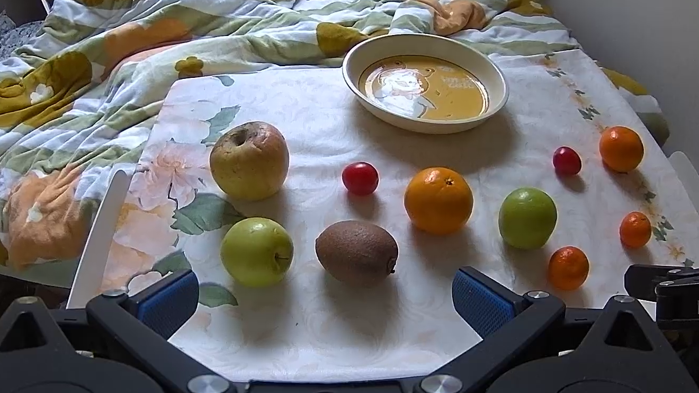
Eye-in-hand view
> what depth is the green apple near (255,252) at
Options: 49 cm | 15 cm | 8 cm | 27 cm
27 cm
> Please compute the straight-line distance between the kiwi near (358,252) and the green apple near (255,252).
Options: 4 cm | 5 cm | 7 cm
7 cm
> would the green apple near (255,252) be more than 3.3 cm across
Options: No | Yes
Yes
> Quick check: width of the kiwi near (358,252)?
Options: 6 cm | 4 cm | 14 cm | 9 cm
6 cm
